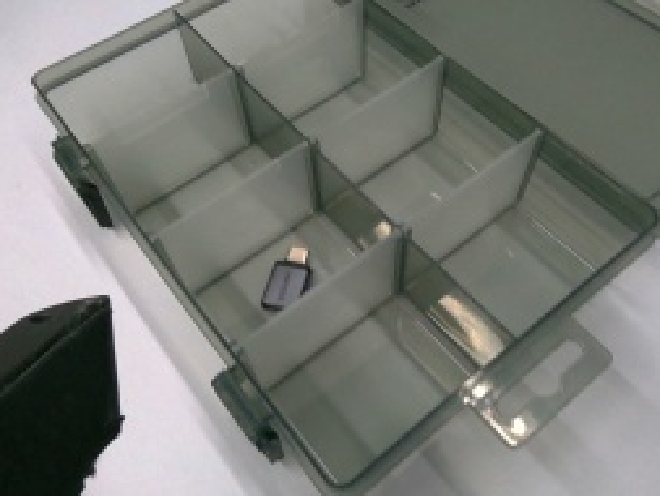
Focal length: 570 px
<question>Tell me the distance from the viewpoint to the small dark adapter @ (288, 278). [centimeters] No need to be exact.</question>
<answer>Maybe 21 cm.</answer>
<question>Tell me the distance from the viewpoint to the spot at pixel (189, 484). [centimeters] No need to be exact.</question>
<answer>Roughly 18 cm.</answer>
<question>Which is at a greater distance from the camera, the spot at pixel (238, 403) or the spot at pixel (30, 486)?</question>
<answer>It's the spot at pixel (238, 403).</answer>
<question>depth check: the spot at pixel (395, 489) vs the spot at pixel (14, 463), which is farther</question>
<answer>The spot at pixel (395, 489) is the more distant one.</answer>
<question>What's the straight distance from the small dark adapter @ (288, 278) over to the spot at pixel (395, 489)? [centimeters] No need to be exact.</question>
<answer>Straight line: 8 cm.</answer>
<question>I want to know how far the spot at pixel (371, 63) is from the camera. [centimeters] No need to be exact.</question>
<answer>That's 26 cm.</answer>
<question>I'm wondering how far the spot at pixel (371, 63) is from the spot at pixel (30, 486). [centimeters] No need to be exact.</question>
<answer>Approximately 23 cm.</answer>
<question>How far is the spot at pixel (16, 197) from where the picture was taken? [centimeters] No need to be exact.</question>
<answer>25 cm or so.</answer>
